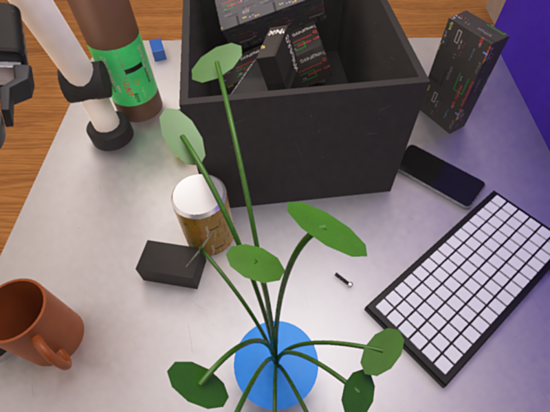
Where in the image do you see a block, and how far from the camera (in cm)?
(157, 49), 85.5 cm

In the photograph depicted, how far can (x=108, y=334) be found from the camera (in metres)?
0.533

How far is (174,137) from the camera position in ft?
0.956

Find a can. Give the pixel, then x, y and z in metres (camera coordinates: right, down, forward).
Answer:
(202, 213), at (-0.093, 0.010, 0.508)

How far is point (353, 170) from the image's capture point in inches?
23.64

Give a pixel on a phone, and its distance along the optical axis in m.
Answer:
(441, 177), 0.661 m

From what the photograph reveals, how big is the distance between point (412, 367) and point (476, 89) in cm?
45.5

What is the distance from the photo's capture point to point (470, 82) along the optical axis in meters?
0.638

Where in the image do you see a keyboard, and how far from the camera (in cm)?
(465, 285), 54.2 cm

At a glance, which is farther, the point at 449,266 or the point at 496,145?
the point at 496,145

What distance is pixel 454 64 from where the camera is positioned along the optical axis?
0.649m

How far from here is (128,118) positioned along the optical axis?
0.758m

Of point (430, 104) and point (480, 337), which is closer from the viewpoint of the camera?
point (480, 337)

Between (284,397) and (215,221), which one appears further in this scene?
(215,221)

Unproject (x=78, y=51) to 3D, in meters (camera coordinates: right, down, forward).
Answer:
(-0.280, -0.221, 0.565)

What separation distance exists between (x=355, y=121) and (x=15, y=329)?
51.1cm

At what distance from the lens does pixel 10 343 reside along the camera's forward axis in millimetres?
430

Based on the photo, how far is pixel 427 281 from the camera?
547mm

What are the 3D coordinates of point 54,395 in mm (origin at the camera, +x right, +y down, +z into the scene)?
(-273, 234, 491)

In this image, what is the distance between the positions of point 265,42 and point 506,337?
0.523m

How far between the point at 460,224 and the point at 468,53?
0.872ft
